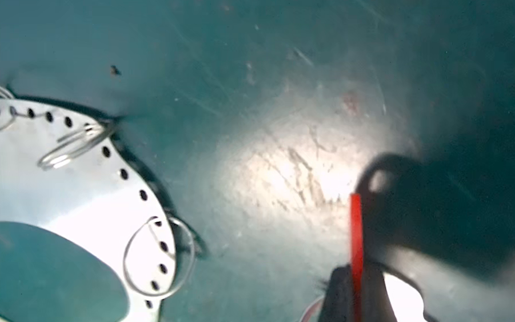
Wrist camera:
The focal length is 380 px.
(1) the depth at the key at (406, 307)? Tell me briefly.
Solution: 0.115 meters, roughly.
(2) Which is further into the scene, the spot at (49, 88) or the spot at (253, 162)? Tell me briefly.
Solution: Probably the spot at (49, 88).
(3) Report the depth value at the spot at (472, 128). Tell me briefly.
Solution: Maybe 0.086 meters.
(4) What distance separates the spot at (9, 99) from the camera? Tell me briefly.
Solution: Looks like 0.171 meters.
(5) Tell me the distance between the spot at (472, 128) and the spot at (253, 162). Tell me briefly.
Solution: Just about 0.065 meters.
